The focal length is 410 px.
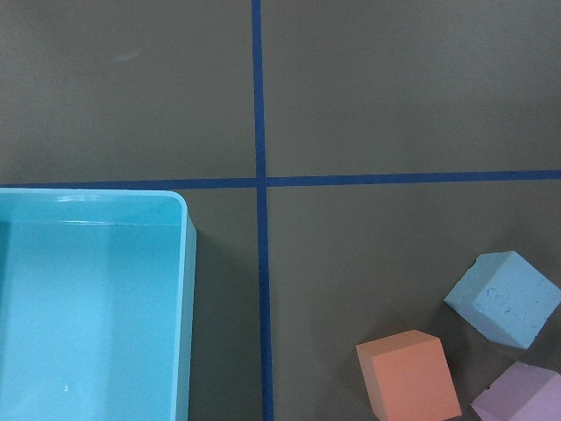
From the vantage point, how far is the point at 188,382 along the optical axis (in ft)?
1.202

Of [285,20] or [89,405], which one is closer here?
[89,405]

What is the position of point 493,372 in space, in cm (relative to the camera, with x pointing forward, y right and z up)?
(39.0, 20.4, -15.4)

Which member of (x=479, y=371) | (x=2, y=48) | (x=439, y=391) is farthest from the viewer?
(x=2, y=48)

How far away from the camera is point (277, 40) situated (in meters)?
0.443

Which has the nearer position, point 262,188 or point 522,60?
point 262,188

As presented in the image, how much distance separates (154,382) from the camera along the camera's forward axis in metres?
0.371

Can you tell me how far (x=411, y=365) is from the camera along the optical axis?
33.0 centimetres

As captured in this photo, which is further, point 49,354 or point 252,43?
point 252,43

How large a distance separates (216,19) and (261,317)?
0.320 m

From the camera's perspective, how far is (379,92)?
43.8 centimetres

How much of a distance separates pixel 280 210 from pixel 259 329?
0.117 metres

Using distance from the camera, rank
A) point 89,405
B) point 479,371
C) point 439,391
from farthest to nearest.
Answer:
1. point 479,371
2. point 89,405
3. point 439,391

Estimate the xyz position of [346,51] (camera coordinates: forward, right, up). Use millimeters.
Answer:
(445, 72, 176)

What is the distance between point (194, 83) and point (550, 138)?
387mm

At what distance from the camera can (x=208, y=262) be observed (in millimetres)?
398

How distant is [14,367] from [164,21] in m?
0.375

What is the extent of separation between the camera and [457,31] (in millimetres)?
455

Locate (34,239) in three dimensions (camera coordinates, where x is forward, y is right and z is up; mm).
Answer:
(390, -236, -26)

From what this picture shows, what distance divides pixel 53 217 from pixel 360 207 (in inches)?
11.68

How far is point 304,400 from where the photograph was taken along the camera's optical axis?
14.92 inches

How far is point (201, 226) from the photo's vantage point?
1.326 ft

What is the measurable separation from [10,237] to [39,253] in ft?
0.104
